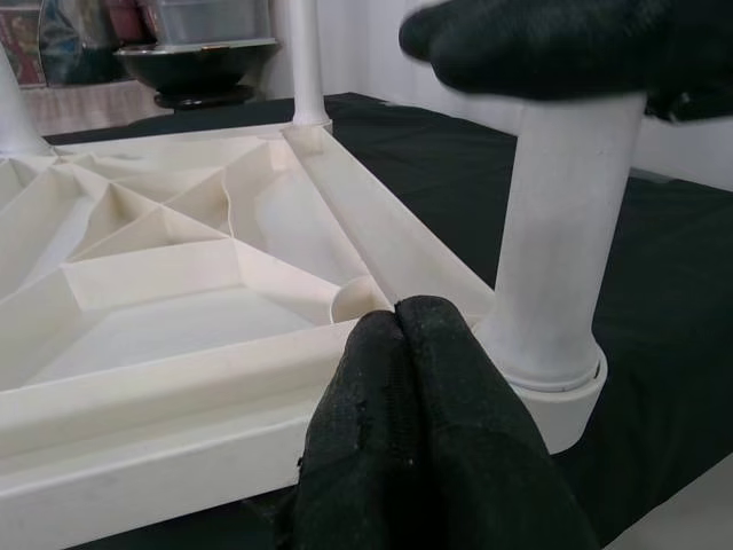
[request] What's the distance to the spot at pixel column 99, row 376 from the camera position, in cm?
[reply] The camera is 16.4 cm from the spot at pixel column 99, row 376.
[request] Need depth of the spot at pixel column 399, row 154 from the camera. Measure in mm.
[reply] Looks like 550 mm.
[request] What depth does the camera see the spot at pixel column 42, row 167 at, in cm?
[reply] Somewhere near 38.5 cm.
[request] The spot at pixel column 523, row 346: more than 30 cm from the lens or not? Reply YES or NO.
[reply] NO
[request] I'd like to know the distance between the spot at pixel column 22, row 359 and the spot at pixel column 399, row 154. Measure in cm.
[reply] My estimate is 43.2 cm.
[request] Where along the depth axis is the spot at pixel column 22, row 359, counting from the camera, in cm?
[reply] The spot at pixel column 22, row 359 sits about 20.1 cm away.
